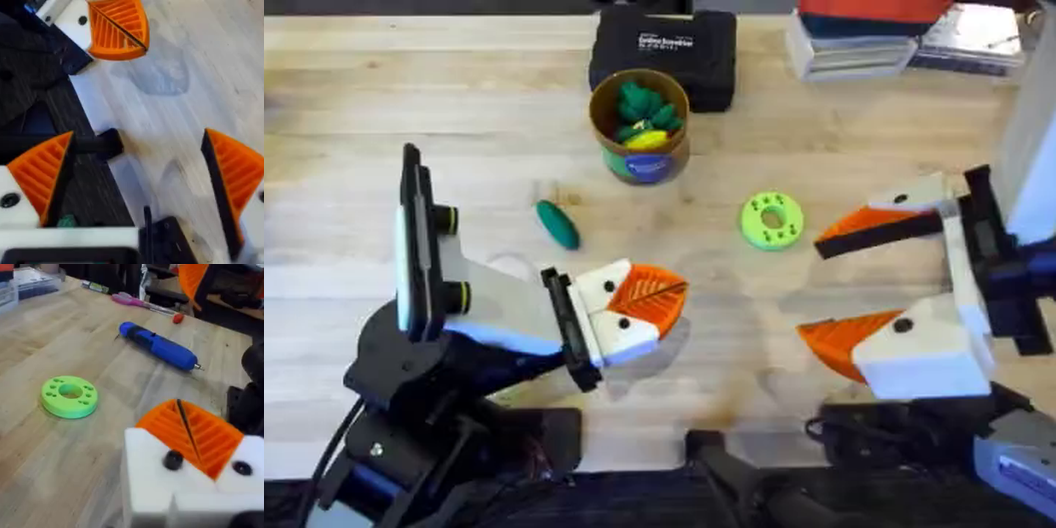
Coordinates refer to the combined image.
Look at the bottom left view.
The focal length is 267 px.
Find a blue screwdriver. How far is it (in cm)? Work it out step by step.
Position in the image: (159, 343)
Endpoints: (119, 326), (201, 368)
Span in the image = √((201 - 119)² + (368 - 326)²) = 92 px
True span ≈ 21.8 cm
Distance from the camera = focal length × true span / span in the image = 267 × 21.8 / 92 = 63.3 cm
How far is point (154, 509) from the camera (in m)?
0.09
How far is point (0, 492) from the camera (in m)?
0.29
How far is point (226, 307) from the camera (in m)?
1.79
